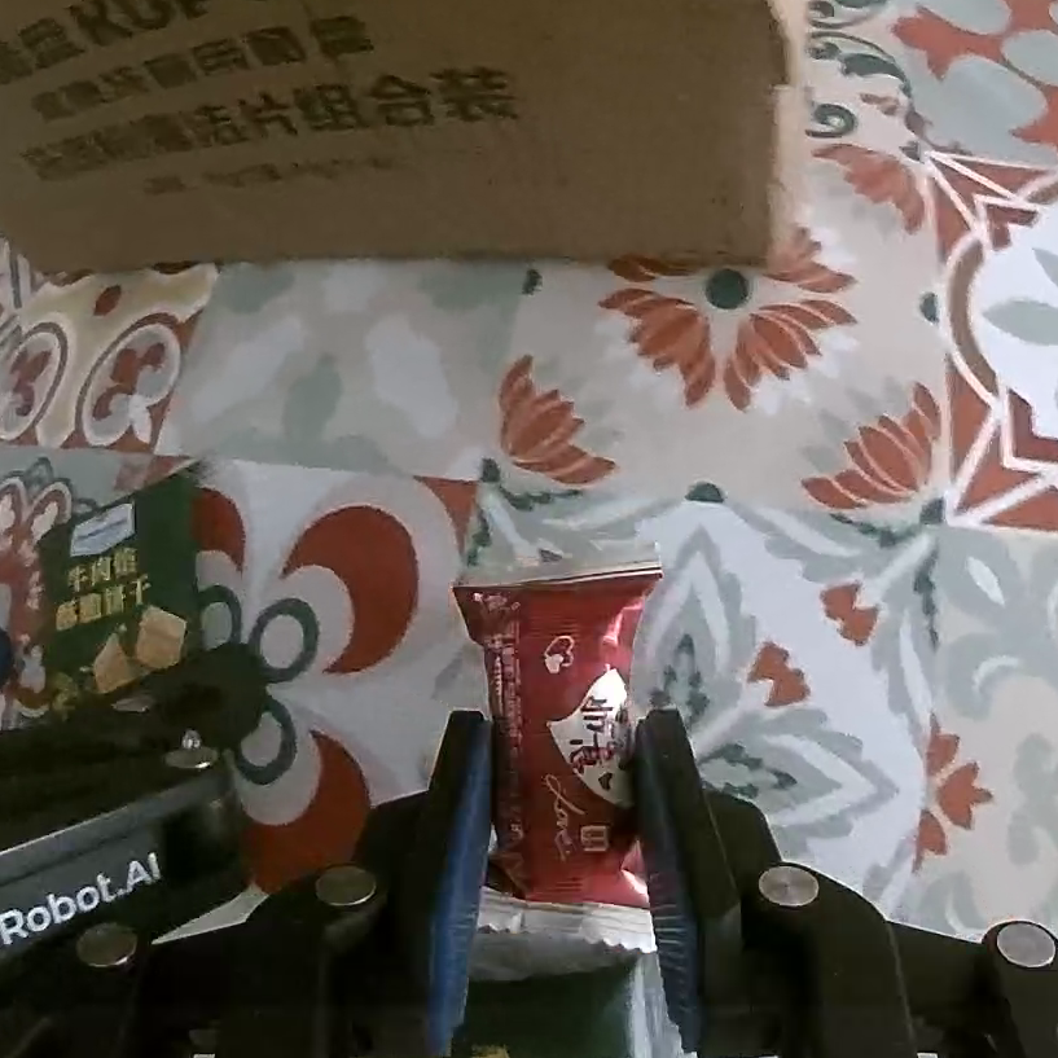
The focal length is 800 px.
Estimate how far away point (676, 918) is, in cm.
7.6
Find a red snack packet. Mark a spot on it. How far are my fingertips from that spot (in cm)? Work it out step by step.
Where the fingertips would meet: at (571, 740), depth ≈ 12.9 cm
Red snack packet: at (554, 631), depth ≈ 11.6 cm
Ahead = object depth - fingertip depth = 11.6 - 12.9 = -1.3 cm
Right of the fingertips ≈ -0.2 cm
Down from the fingertips ≈ -2.0 cm
Straight-line distance = sqrt(ahead^2 + right^2 + down^2) = sqrt((-1.3)^2 + (-0.2)^2 + (-2.0)^2) = 2.4 cm
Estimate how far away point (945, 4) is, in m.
0.184
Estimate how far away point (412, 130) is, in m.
0.134
